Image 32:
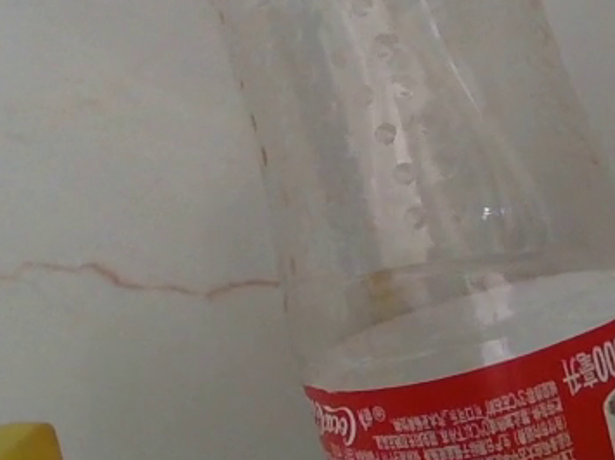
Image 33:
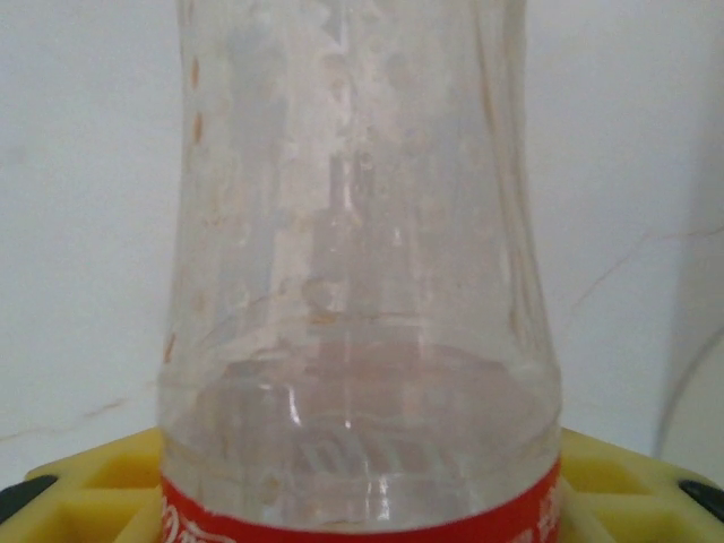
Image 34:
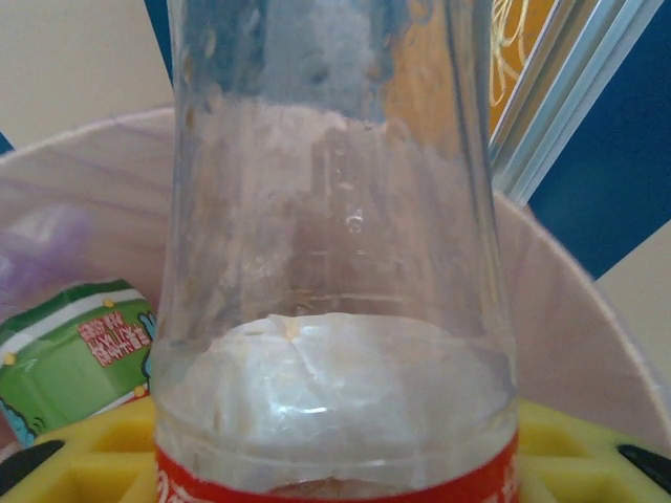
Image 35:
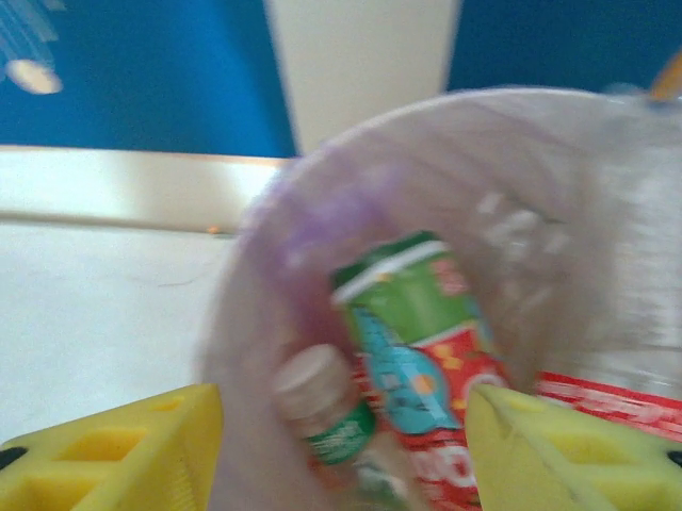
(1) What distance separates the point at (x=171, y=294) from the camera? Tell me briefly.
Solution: I'd say 49 centimetres.
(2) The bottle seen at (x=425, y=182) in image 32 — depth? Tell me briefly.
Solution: 15 centimetres, roughly.
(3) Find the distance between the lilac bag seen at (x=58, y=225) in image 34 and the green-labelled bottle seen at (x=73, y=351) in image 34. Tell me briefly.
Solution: It comes to 7 centimetres.
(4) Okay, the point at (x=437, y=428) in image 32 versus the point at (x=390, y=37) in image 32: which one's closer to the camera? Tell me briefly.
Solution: the point at (x=437, y=428) in image 32
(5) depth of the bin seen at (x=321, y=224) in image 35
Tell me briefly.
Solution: Maybe 20 centimetres.
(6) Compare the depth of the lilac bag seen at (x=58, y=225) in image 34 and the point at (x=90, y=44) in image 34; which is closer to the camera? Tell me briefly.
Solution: It's the lilac bag seen at (x=58, y=225) in image 34.
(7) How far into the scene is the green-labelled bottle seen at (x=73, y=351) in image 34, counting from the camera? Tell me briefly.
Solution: The camera is 14 centimetres from the green-labelled bottle seen at (x=73, y=351) in image 34.
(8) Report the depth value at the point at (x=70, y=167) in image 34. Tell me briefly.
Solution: Maybe 17 centimetres.
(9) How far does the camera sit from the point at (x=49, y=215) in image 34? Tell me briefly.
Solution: The depth is 17 centimetres.
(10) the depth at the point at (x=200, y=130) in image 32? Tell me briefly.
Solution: Roughly 15 centimetres from the viewpoint.
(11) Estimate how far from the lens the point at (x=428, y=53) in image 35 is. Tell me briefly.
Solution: The depth is 29 centimetres.
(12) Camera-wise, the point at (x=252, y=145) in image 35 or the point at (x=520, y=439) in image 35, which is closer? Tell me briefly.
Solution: The point at (x=520, y=439) in image 35 is closer.
